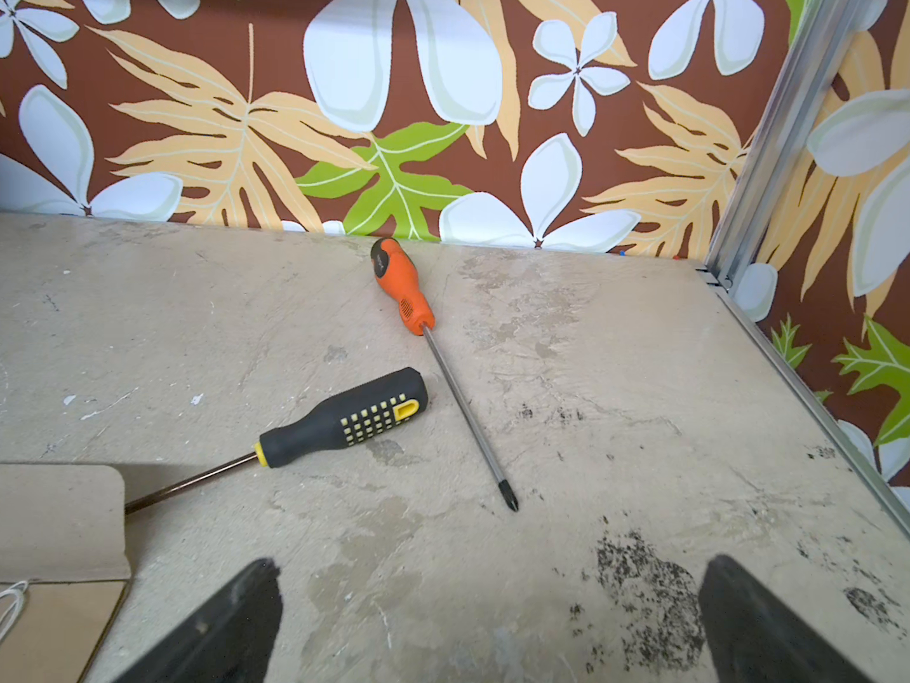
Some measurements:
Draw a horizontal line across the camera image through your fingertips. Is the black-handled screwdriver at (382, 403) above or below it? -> Above.
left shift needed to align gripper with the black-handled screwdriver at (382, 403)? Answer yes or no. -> Yes.
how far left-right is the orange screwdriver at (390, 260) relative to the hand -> Left 83 mm.
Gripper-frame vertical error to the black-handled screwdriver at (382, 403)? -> Down 51 mm.
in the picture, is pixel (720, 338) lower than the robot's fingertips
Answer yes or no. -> No.
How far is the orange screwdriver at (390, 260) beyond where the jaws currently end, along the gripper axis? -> ~280 mm.
